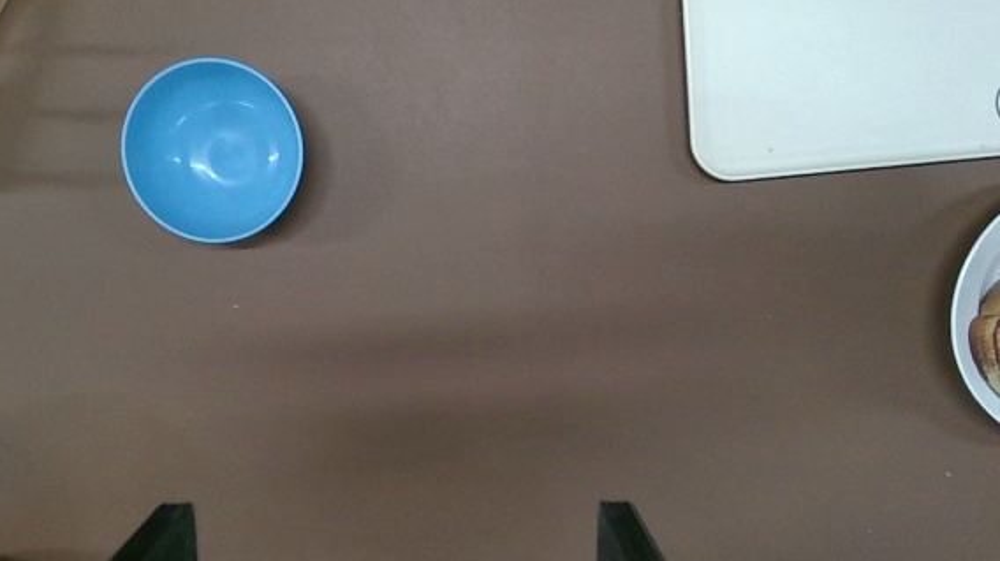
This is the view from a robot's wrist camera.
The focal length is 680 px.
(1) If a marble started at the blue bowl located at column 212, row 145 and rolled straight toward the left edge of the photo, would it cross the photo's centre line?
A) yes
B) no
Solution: B
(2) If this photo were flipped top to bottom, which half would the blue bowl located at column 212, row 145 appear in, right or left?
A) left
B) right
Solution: A
